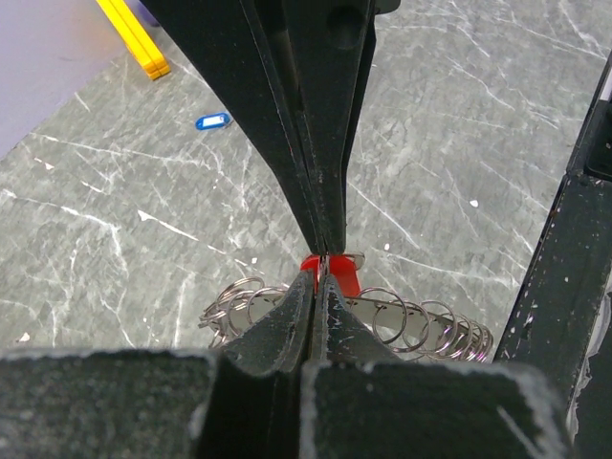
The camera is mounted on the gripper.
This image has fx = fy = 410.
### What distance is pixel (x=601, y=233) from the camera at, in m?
0.382 meters

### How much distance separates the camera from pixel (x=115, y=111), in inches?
25.1 inches

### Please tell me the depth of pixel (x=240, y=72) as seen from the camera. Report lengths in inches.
3.7 inches

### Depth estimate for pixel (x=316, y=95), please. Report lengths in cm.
9.6 centimeters

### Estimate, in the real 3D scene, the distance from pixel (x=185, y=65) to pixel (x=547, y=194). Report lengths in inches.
21.9 inches

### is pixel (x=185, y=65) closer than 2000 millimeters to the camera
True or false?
True

